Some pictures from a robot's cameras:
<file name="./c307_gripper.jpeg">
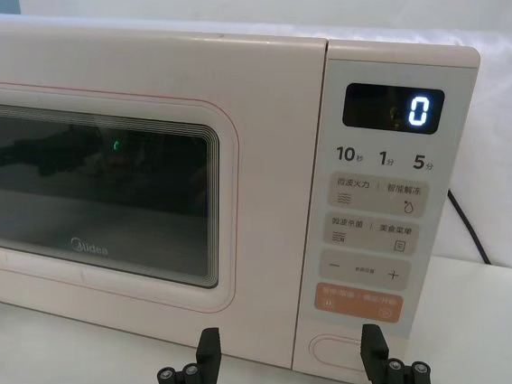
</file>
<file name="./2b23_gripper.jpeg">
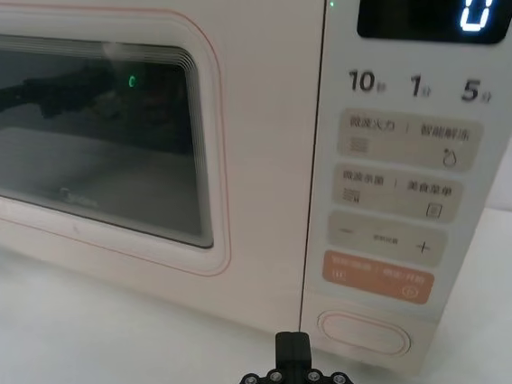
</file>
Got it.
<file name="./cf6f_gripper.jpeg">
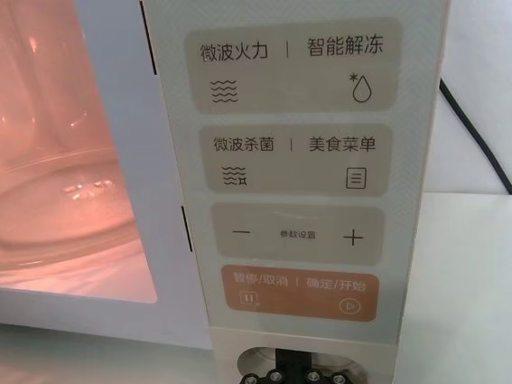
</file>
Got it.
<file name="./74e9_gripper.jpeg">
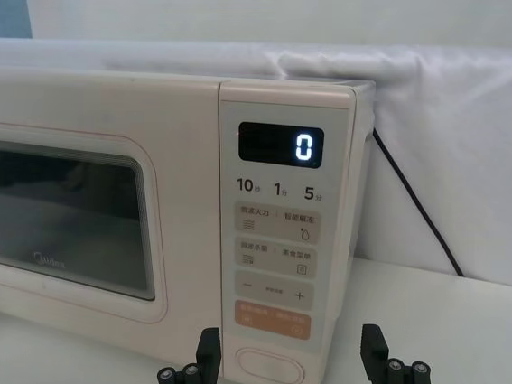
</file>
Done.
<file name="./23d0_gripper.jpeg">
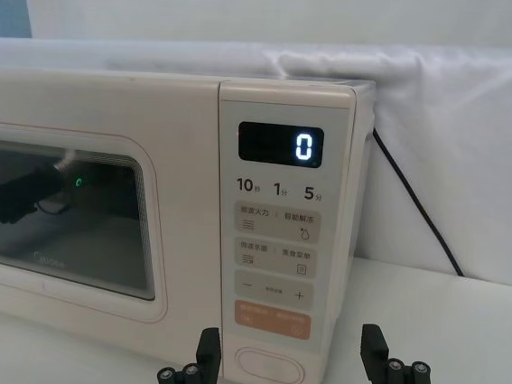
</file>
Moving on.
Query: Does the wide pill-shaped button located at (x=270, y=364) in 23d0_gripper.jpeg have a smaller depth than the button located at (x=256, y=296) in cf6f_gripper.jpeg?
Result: no
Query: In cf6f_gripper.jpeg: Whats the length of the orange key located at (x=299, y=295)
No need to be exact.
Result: 59 mm
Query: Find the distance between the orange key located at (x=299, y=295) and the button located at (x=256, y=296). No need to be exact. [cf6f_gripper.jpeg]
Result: 17 mm
